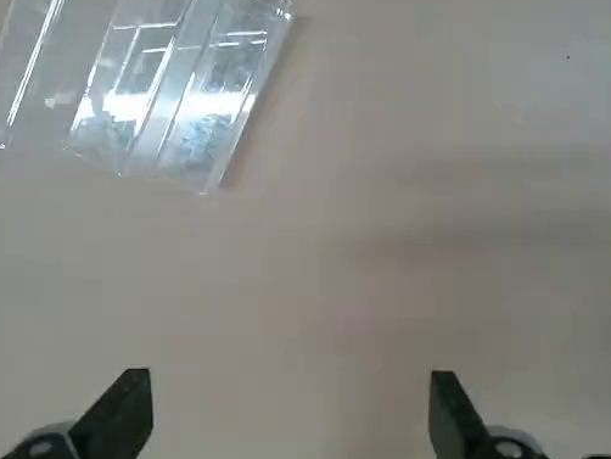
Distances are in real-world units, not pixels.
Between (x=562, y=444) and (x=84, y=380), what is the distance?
27.13 inches

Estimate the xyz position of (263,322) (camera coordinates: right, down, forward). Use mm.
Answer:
(-57, 126, 648)

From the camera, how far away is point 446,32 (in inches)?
22.28

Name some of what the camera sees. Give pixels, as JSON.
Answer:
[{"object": "holder", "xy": [135, 98]}]

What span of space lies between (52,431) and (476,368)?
2.084 ft

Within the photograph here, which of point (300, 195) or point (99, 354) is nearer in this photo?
point (300, 195)

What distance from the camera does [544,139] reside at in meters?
0.587

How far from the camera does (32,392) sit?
0.680 m

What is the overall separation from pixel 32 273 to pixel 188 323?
8.65 inches

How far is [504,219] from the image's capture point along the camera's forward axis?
0.608 m

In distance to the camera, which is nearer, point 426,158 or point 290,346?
point 426,158

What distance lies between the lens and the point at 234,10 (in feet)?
1.839

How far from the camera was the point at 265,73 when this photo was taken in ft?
1.908

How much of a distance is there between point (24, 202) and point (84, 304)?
15.6cm

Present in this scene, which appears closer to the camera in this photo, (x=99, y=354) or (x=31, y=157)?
(x=31, y=157)

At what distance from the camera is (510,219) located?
608 mm

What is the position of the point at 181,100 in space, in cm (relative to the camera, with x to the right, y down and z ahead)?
(-14.8, -15.5, 57.0)

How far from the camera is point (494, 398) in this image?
657 millimetres
